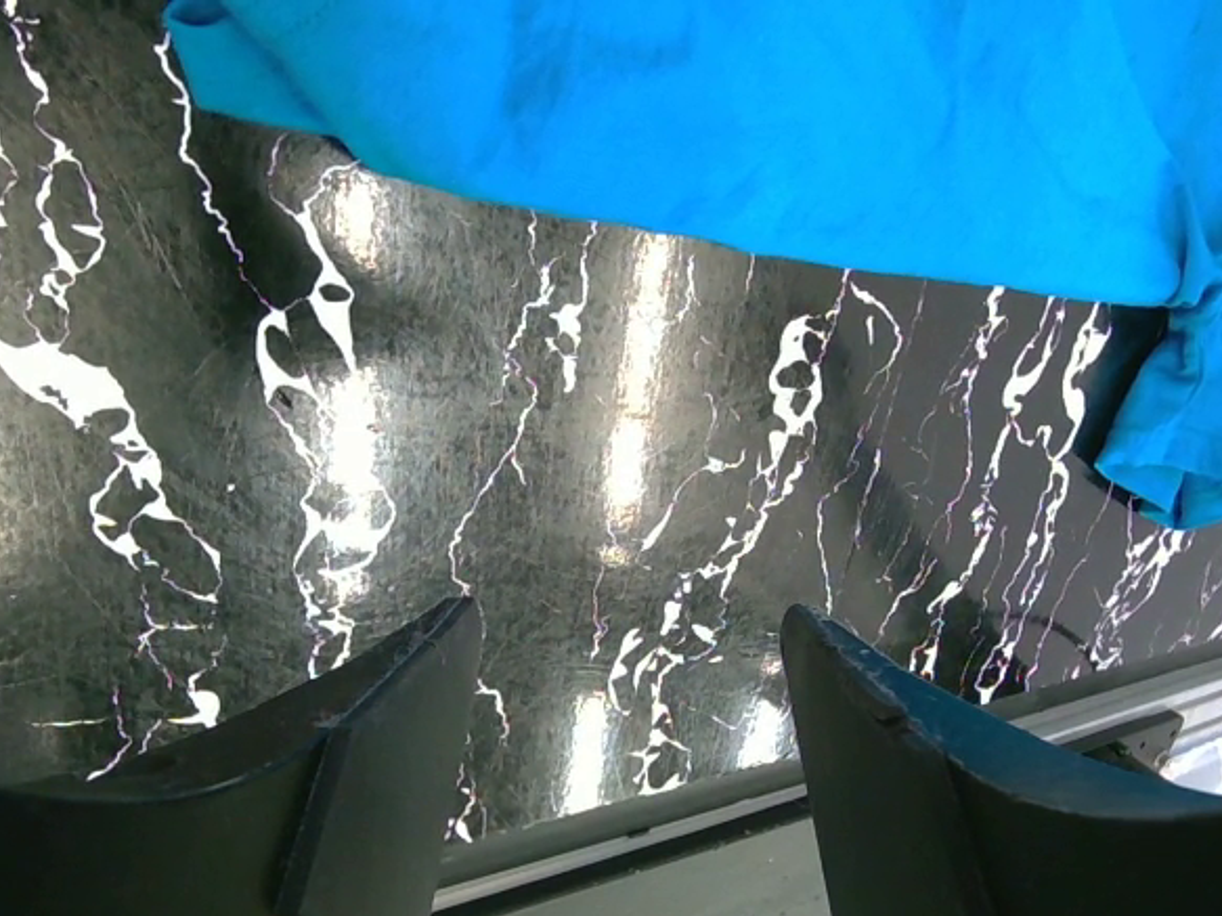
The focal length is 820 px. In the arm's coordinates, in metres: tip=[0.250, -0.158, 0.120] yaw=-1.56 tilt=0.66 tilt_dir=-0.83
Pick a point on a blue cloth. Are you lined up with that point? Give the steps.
Blue cloth: at (1072, 147)
Where the gripper would land if lowered vertically: (441, 433)
Gap right in the picture ≈ 0.241 m
Gap up in the picture ≈ 0.075 m
Picture right, in the arm's axes = (cos(yaw), sin(yaw)) = (cos(-1.56), sin(-1.56)) = (0.011, -1.000)
Picture up, in the arm's axes = (-sin(yaw), cos(yaw)) = (1.000, 0.011)
Move = gap right × picture right + gap up × picture up = 0.241 × (0.011, -1.000) + 0.075 × (1.000, 0.011) = (0.078, -0.240) m
New position = tip + move = (0.250, -0.158) + (0.078, -0.240) = (0.328, -0.398) m
Length of the move = √(0.078² + (-0.240)²) = 0.252 m
Lined up (within 0.02 m)? 0.252 ≥ 0.02, so no
